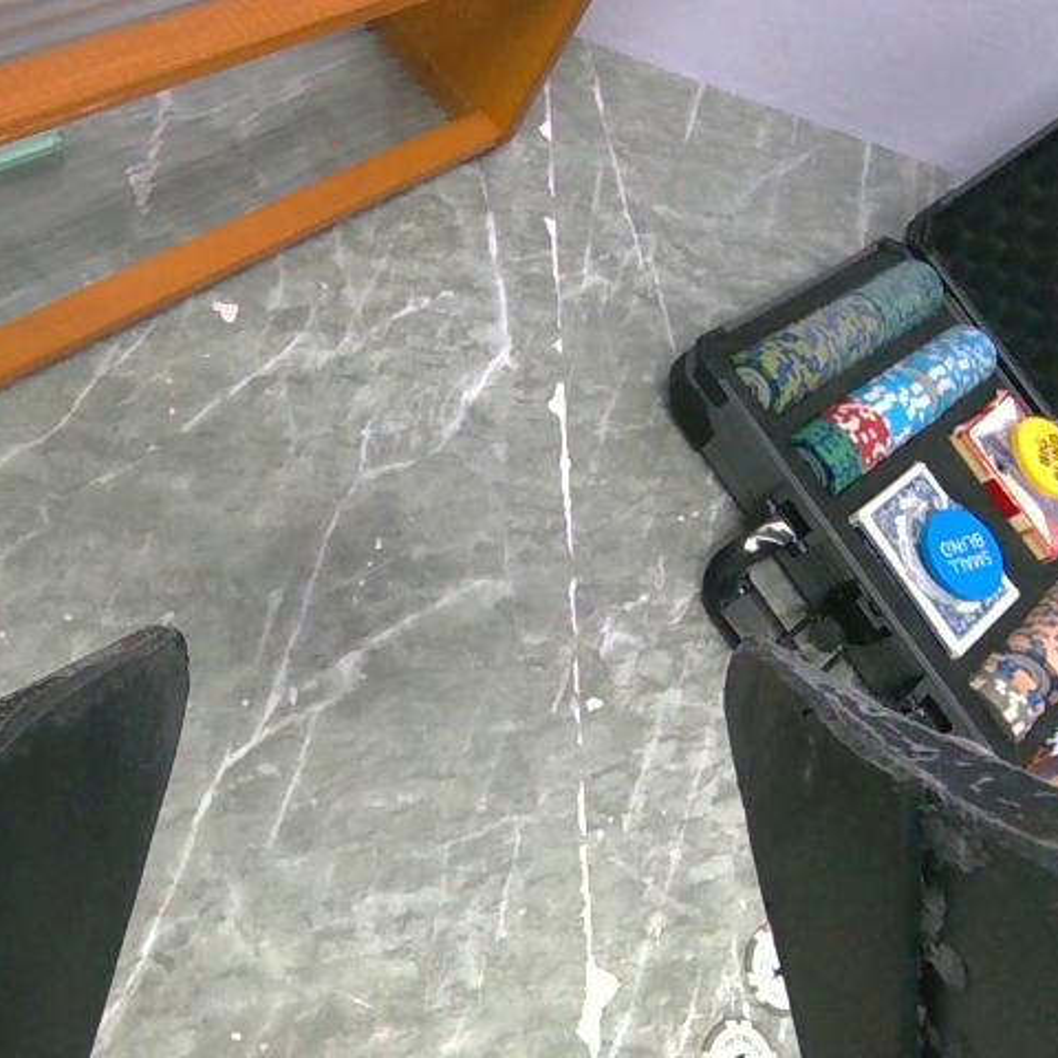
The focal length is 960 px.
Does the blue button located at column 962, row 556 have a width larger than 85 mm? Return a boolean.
False
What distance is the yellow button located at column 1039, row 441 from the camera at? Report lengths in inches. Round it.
The camera is 21 in from the yellow button located at column 1039, row 441.
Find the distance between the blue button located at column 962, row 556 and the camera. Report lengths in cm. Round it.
Close to 49 cm.
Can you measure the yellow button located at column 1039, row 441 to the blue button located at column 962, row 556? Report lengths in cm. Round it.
Just about 11 cm.
